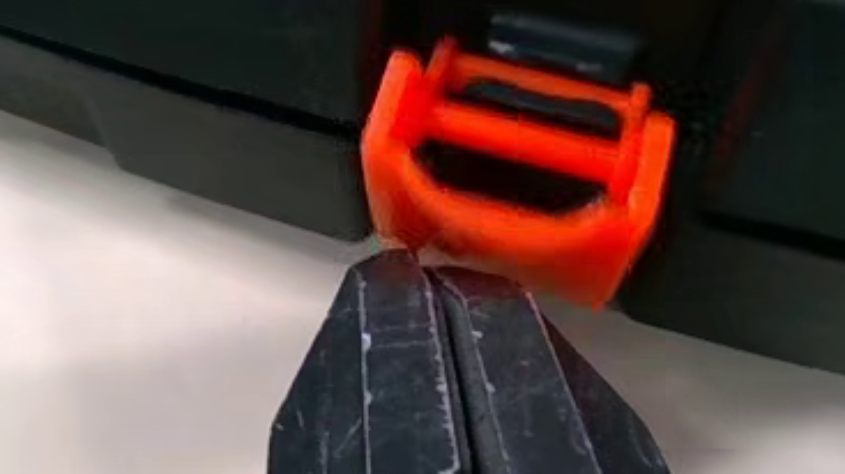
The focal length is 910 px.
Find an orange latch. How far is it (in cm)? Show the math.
Pixel: (491, 113)
Endpoints: (369, 117), (659, 207)
Span in pixels = √((659 - 369)² + (207 - 117)²) = 304 px
Physical span ≈ 2.8 cm
Depth = focal length × physical span / span in pixels = 910 × 2.8 / 304 = 8.4 cm
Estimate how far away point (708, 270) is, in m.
0.100
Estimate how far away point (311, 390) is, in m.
0.071
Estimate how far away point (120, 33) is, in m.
0.102
